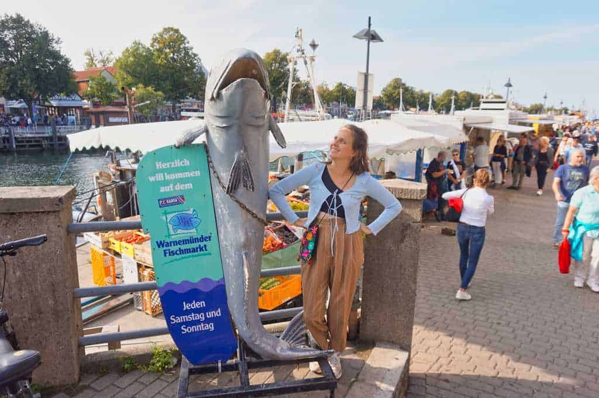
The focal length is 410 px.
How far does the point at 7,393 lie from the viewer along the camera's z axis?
2.26m

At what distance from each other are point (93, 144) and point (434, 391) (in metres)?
9.84

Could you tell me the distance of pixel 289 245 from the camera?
6.57 meters

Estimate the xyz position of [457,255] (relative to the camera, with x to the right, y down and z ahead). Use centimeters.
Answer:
(318, 114, 833)

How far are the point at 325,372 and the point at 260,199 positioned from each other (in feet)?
4.17

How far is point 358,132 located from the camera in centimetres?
294

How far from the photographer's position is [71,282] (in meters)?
3.02

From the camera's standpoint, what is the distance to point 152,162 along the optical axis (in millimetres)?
2682

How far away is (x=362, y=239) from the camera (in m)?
3.30

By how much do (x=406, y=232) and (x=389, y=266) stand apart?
32 cm

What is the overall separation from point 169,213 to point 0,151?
48.4 m

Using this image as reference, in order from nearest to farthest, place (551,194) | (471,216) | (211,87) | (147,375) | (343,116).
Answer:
1. (211,87)
2. (147,375)
3. (471,216)
4. (551,194)
5. (343,116)

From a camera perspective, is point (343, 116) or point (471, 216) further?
point (343, 116)

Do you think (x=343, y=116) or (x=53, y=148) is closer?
(x=53, y=148)

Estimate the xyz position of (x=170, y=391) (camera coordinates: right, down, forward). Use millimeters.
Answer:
(-955, 1425, 3059)

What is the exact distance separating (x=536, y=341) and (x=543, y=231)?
6361mm

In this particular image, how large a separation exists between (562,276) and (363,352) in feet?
18.2

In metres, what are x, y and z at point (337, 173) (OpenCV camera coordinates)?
(0.27, -0.18, 2.97)

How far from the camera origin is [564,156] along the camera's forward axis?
13.4 metres

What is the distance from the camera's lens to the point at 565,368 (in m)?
4.36

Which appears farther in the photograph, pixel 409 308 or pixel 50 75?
pixel 50 75

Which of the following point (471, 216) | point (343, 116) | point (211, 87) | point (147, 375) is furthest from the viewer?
point (343, 116)

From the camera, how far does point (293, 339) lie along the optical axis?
3.04 m
